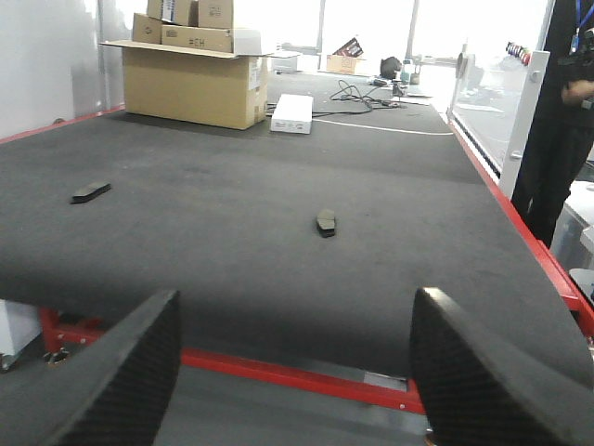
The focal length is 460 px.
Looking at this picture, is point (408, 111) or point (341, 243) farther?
point (408, 111)

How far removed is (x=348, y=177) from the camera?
1.17 metres

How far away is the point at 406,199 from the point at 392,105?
142.7 cm

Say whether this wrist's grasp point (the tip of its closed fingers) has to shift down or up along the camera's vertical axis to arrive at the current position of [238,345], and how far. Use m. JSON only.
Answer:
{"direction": "down", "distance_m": 0.158}

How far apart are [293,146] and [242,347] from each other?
0.90 meters

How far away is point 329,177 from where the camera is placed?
1156mm

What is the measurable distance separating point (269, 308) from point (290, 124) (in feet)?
3.43

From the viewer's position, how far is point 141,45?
4.911ft

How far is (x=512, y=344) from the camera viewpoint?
578 millimetres

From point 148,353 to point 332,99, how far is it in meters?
2.41

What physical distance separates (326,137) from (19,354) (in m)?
1.25

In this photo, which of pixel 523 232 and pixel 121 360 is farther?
pixel 523 232

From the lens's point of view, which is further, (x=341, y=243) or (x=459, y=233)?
(x=459, y=233)

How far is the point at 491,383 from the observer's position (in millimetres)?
76

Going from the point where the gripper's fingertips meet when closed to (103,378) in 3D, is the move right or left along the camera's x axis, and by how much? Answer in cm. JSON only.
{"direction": "left", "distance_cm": 3.2}

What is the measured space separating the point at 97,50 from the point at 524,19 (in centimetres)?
138.2

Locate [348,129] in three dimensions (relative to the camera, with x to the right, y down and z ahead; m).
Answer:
(0.193, -0.295, 1.721)

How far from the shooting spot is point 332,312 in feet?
2.06

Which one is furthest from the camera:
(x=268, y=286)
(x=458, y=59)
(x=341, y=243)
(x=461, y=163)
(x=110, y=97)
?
(x=458, y=59)

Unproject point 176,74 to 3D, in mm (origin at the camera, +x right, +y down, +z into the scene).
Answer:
(-402, -447, 1543)

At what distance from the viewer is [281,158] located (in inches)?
50.37

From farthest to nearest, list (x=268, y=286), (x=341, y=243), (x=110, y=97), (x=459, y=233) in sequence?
(x=110, y=97), (x=459, y=233), (x=341, y=243), (x=268, y=286)

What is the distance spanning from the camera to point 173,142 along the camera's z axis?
4.384ft

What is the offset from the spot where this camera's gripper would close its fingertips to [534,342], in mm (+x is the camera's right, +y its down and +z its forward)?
(301, 140, 470)

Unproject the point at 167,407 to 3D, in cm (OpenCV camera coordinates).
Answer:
(-2.8, 4.3, 10.0)

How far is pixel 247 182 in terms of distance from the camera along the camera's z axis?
106.2 cm

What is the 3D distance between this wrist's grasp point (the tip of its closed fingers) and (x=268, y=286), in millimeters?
548
